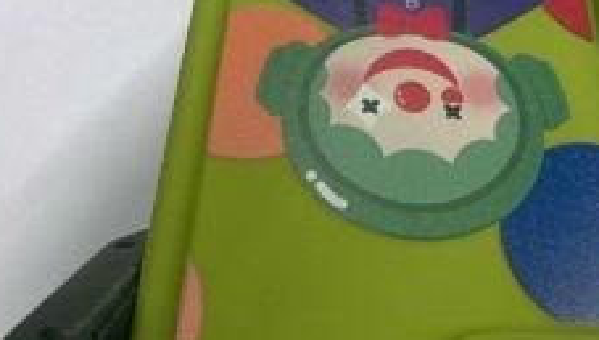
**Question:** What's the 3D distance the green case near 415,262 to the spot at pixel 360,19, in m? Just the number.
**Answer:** 0.040

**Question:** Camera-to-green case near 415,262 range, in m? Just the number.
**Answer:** 0.072

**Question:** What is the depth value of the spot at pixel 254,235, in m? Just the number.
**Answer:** 0.075

